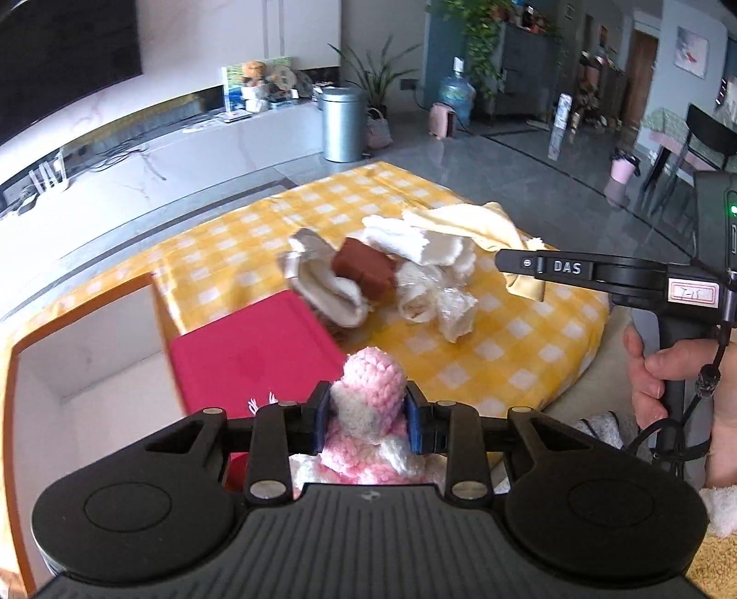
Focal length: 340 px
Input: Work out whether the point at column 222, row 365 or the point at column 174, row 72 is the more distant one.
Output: The point at column 174, row 72
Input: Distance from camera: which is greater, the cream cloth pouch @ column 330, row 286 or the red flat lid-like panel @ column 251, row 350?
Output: The cream cloth pouch
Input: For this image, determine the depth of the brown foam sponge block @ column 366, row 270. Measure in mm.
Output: 365 mm
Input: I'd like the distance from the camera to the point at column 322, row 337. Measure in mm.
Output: 243 mm
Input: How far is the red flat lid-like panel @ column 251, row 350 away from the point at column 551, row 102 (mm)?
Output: 4024 mm
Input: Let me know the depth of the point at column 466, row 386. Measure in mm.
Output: 348 mm
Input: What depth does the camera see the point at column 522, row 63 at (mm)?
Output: 2241 mm
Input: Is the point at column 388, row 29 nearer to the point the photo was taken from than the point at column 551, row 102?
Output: Yep
